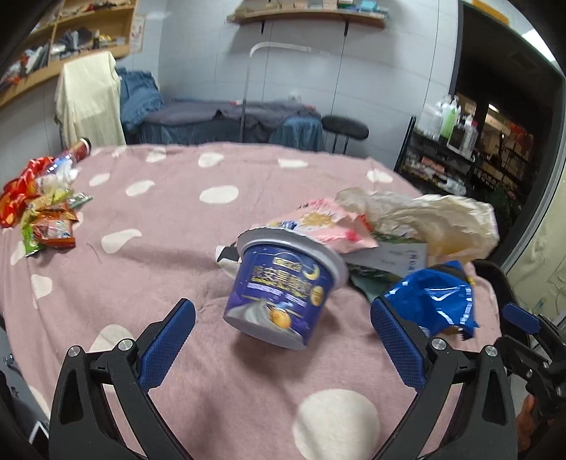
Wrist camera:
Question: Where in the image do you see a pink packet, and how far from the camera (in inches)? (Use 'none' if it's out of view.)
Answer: 328,226, 8 in

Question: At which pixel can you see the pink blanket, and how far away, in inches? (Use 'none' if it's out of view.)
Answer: 148,247, 9 in

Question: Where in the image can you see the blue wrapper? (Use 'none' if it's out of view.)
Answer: 435,301

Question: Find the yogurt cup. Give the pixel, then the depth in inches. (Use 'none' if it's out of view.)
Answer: 283,289, 5 in

